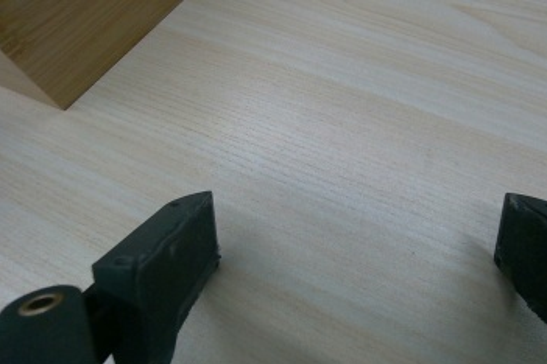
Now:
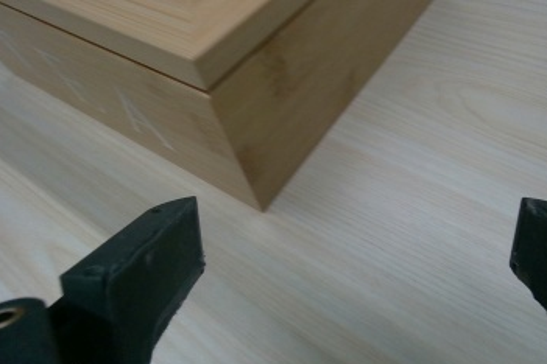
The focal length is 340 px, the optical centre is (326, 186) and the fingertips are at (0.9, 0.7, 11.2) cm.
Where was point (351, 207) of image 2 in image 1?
[177, 96]
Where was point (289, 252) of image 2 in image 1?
[91, 150]
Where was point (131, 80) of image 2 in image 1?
out of view
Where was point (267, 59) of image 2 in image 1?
out of view
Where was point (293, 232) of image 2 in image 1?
[100, 128]
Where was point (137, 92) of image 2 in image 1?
out of view
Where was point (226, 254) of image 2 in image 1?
[6, 160]
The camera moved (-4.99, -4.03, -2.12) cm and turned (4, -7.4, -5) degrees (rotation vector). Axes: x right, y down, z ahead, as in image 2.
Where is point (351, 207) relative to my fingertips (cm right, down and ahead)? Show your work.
Match in image 1: (177, 96)
Lens distortion: small
Corrected for the turn = (177, 96) rotated by (-4, 7.4, 5) degrees = (235, 114)
Parallax in x = 235 - 351 = -116 px
Pixels from centre = 235 - 326 = -91 px
Depth = (focal length * move right - pixels from centre * move ahead) / parallax = (340 * (-4.99) - (-91) * (-2.12)) / (-116) = (-1696.6 - 192.92) / (-116) = -1889.52 / (-116) = 16.3 cm
Right of the camera = (x - centre x) * depth / focal length = (351 - 326) * 16.3 / 340 = 1.2 cm
Down from the camera = (y - centre y) * depth / focal length = (207 - 186) * 16.3 / 340 = 1.0 cm
Offset = (right, down, depth) - fingertips = (1.2, 1.0, 16.3) - (0.9, 0.7, 11.2) = (0.3, 0.3, 5.1) cm
Is that point where the fingertips would close? no
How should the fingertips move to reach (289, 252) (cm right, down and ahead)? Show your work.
Match in image 1: (91, 150)
Lens distortion: small
Corrected for the turn = (91, 150) rotated by (-4, 7.4, 5) degrees = (155, 159)
Parallax in x = 155 - 289 = -134 px
Pixels from centre = 155 - 326 = -171 px
Depth = (focal length * move right - pixels from centre * move ahead) / parallax = (340 * (-4.99) - (-171) * (-2.12)) / (-134) = (-1696.6 - 362.52) / (-134) = -2059.12 / (-134) = 15.4 cm
Right of the camera = (x - centre x) * depth / focal length = (289 - 326) * 15.4 / 340 = -1.7 cm
Down from the camera = (y - centre y) * depth / focal length = (252 - 186) * 15.4 / 340 = 3.0 cm
Offset = (right, down, depth) - fingertips = (-1.7, 3.0, 15.4) - (0.9, 0.7, 11.2) = (-2.6, 2.3, 4.2) cm
Is that point where the fingertips would close? no
